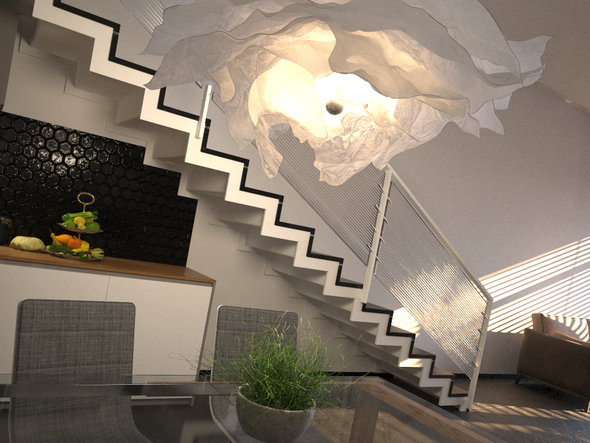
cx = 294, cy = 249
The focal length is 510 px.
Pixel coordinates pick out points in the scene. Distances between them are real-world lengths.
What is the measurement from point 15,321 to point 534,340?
5.45m

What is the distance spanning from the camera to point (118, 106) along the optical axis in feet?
11.6

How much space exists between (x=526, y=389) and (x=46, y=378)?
583 centimetres

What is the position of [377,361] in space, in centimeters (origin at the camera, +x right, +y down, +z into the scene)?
(84, 114, 519)

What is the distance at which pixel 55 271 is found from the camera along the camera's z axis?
294 centimetres

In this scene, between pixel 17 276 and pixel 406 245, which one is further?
pixel 406 245

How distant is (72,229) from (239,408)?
2.27 m

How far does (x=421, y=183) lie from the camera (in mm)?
5233

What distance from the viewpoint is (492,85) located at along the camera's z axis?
109 cm

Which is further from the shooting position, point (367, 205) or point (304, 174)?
point (367, 205)

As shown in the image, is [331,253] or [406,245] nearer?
[406,245]

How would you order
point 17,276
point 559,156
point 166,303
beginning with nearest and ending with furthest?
point 17,276, point 166,303, point 559,156

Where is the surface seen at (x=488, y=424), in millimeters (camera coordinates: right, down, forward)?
(1657, 1500, 4372)

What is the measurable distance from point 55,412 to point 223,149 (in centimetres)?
295

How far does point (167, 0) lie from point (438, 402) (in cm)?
431

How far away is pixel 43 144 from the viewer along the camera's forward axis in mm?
3354

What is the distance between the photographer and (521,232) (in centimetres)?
623

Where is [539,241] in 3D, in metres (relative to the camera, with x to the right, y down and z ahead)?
(3.08, -0.10, 6.44)

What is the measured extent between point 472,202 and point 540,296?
1.89 m

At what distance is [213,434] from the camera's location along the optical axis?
4.63 feet

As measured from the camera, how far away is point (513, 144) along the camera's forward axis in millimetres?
5930

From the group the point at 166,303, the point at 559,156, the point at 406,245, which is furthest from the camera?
the point at 559,156

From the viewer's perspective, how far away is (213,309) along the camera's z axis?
13.7 feet
